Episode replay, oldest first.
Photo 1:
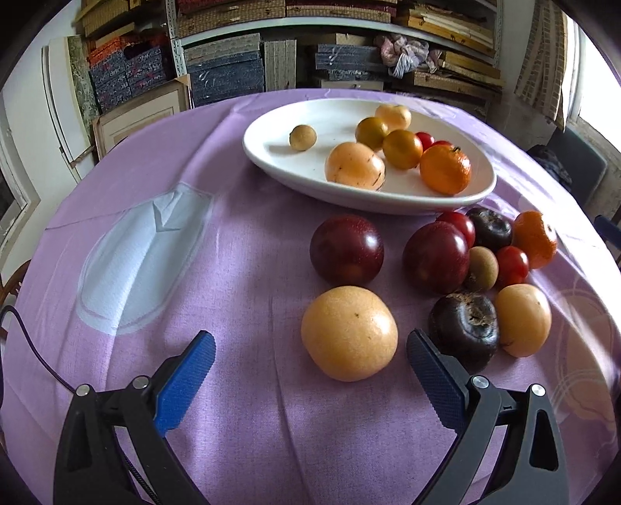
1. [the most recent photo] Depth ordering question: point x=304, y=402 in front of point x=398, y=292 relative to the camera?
yes
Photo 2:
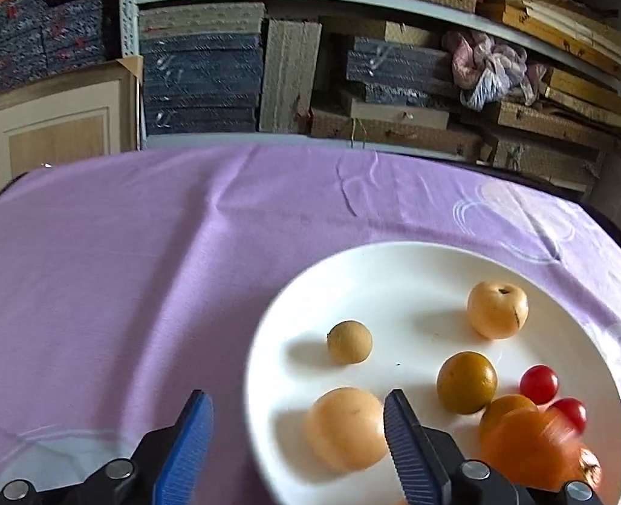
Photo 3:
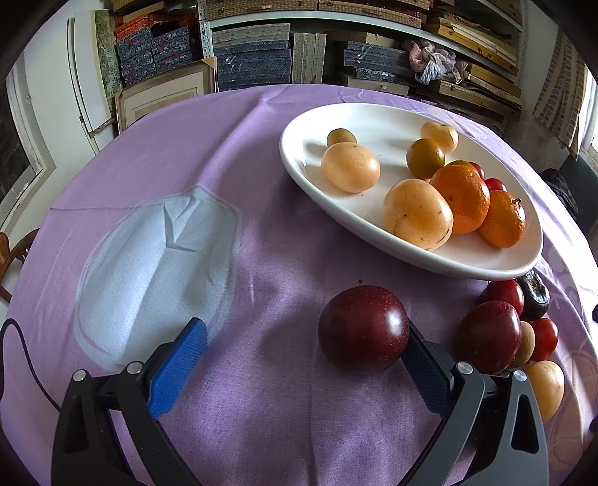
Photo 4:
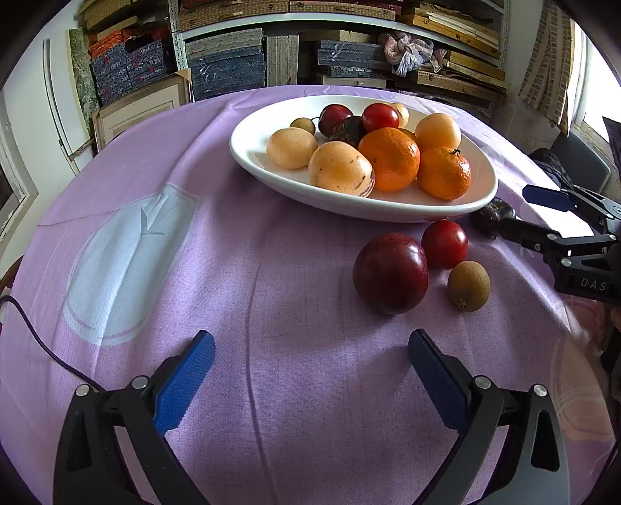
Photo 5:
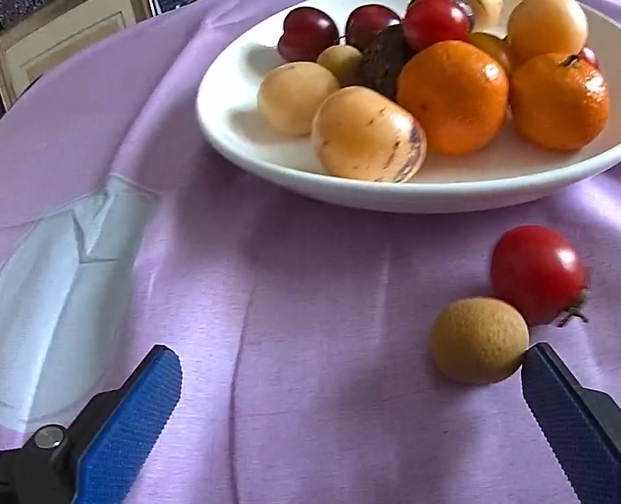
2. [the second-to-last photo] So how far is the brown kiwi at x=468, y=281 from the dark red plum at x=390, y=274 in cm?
Best guess: 5.3 cm.
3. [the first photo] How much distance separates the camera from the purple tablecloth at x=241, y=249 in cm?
The depth is 15.0 cm.
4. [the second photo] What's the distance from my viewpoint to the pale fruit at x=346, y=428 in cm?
It's roughly 16.1 cm from the lens.
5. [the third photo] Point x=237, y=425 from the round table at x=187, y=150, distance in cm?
approx 28.4 cm
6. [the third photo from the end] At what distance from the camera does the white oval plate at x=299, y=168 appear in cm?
Somewhere near 14.2 cm.
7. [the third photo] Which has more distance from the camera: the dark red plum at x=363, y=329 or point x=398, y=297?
It's point x=398, y=297.
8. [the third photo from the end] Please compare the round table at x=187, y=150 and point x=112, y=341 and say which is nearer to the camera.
Point x=112, y=341 is the nearer one.
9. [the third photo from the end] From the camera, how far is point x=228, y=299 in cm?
Roughly 11.8 cm from the viewpoint.
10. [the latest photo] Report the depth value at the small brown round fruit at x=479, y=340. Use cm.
It's about 10.9 cm away.
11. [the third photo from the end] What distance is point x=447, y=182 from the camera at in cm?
Roughly 11.9 cm.
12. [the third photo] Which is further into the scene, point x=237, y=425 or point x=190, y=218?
Point x=190, y=218 is more distant.
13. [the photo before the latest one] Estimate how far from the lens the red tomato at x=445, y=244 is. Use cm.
Maybe 12.4 cm.
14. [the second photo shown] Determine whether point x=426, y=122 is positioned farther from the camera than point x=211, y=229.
yes
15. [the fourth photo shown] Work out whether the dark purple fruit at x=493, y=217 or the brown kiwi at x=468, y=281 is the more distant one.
Looks like the dark purple fruit.
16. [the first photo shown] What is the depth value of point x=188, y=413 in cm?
It's roughly 9.1 cm from the lens.
